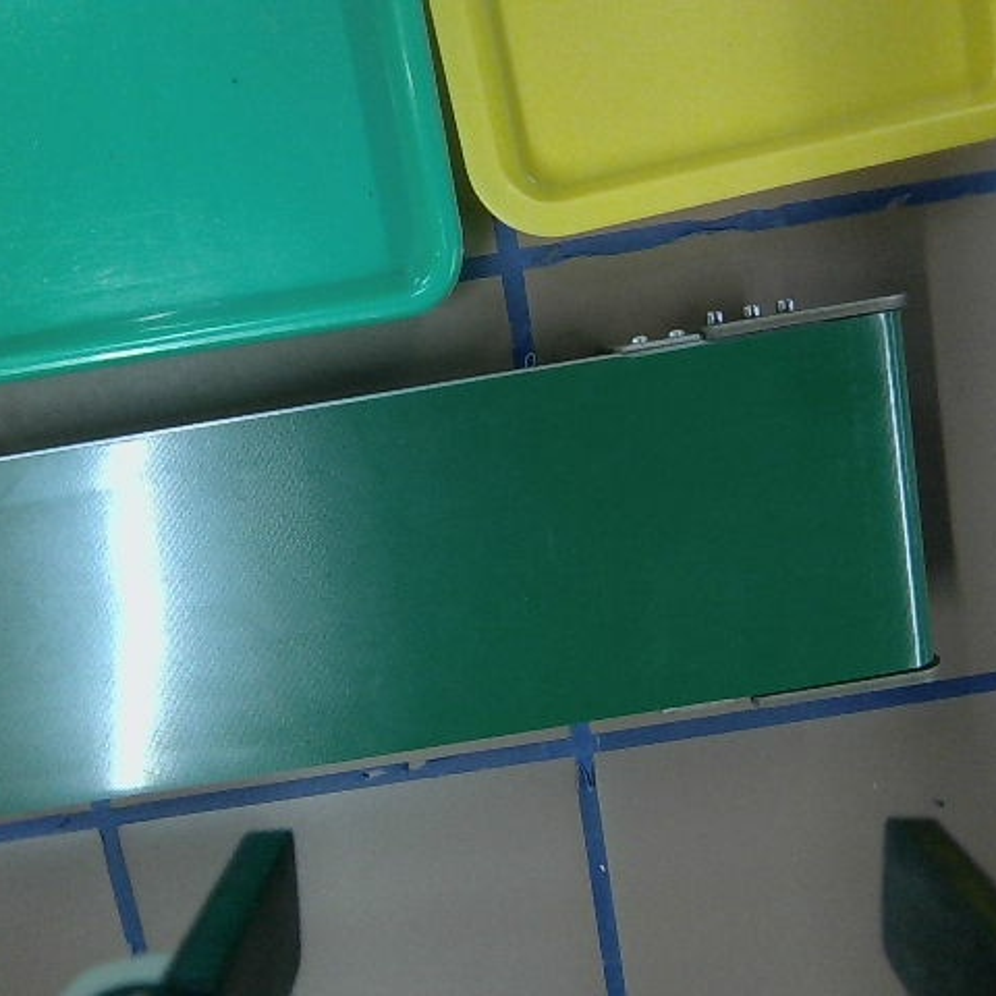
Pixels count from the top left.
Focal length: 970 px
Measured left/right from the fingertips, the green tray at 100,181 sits 19.7 centimetres to the left.
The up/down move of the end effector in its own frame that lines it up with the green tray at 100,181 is 16.8 centimetres up.
